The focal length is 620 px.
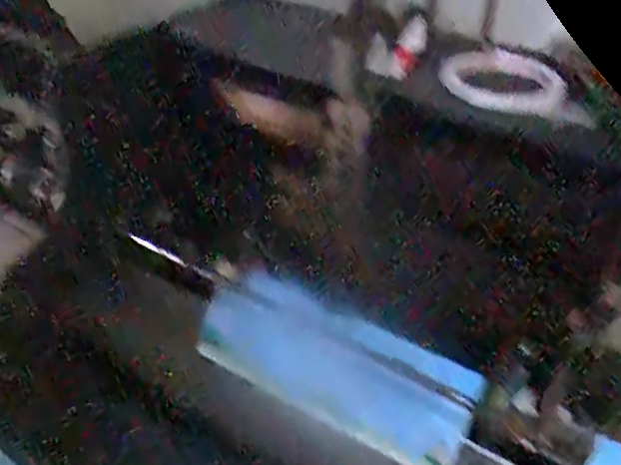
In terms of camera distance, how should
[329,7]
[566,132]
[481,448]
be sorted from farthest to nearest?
[481,448] → [566,132] → [329,7]

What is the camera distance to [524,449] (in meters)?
0.578

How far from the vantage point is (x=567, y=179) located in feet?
1.805

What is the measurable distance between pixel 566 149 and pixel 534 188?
42 millimetres

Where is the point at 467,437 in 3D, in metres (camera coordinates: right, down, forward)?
(0.152, 0.199, 0.602)

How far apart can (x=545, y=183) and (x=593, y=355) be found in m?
0.160

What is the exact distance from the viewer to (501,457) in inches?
23.19

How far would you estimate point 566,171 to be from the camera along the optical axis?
0.548 metres

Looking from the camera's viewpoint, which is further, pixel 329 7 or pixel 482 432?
pixel 482 432

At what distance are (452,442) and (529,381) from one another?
0.097m

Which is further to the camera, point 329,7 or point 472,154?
point 472,154

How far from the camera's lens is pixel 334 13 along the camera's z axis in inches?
17.77

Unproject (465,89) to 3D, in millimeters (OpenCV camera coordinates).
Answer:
(134, -123, 536)

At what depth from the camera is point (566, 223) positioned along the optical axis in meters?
0.559

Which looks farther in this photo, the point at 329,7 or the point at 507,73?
the point at 507,73

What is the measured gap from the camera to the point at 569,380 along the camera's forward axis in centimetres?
56.3

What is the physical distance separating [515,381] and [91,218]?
40.5 centimetres

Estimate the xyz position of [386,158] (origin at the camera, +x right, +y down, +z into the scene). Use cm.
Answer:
(6.6, -6.4, 53.7)

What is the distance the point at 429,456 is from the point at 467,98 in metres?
0.342

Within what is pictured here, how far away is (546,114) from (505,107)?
3.5cm

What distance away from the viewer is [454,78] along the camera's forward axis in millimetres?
535

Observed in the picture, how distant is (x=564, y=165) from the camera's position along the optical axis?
0.547m

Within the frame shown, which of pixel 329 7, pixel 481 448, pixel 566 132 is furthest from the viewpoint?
pixel 481 448
